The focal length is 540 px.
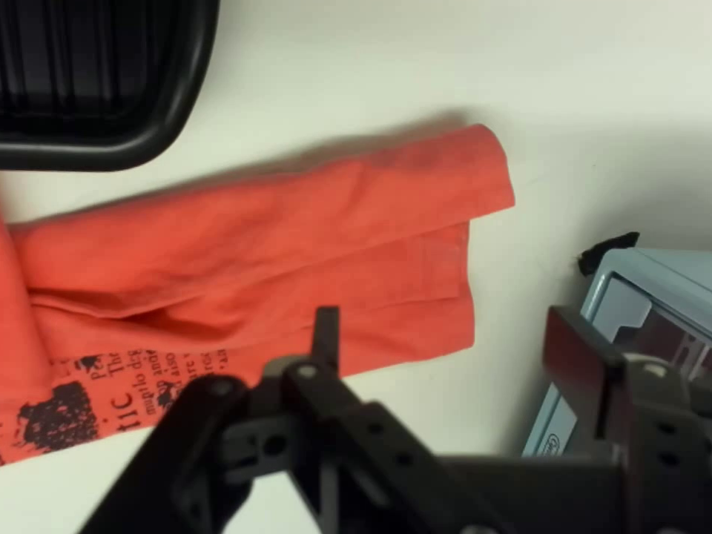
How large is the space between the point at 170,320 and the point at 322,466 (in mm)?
182

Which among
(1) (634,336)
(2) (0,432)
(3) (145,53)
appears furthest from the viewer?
(1) (634,336)

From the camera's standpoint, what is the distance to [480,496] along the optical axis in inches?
3.36

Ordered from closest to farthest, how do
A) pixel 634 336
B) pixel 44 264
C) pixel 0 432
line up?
pixel 44 264, pixel 0 432, pixel 634 336

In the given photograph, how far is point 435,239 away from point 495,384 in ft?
0.464

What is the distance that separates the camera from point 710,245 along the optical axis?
39.5 cm

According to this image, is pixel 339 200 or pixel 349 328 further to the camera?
pixel 349 328

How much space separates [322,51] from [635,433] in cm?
20.5

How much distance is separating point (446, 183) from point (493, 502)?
0.674 ft

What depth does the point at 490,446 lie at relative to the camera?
0.417 metres

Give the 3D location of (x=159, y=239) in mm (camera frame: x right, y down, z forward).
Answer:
(-90, -13, 247)

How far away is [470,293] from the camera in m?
0.324

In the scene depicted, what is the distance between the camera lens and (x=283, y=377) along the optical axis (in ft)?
0.396

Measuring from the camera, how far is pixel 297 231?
261 mm

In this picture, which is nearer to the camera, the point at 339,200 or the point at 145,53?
the point at 145,53

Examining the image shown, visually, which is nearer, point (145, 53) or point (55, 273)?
point (145, 53)

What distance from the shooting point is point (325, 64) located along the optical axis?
0.812 feet

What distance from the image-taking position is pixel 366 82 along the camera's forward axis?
25.7cm

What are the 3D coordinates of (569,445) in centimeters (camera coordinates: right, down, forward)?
(13.6, 11.4, 35.1)

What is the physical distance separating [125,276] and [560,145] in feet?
0.793

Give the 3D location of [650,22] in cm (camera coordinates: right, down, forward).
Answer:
(15.5, -12.9, 29.4)

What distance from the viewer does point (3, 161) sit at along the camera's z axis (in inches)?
7.90

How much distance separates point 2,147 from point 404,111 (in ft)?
0.571
